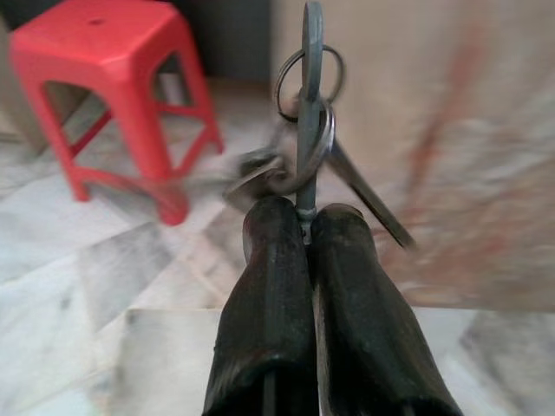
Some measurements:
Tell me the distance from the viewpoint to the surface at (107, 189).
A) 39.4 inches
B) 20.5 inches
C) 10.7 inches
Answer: A
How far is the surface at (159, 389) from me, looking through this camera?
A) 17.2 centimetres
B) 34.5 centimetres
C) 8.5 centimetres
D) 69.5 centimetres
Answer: D
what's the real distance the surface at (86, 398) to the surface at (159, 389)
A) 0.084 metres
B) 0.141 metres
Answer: B
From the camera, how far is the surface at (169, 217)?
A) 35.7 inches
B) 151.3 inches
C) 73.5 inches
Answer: A
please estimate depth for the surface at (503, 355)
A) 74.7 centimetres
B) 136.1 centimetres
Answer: A
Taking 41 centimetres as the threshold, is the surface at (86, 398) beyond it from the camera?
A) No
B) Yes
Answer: B
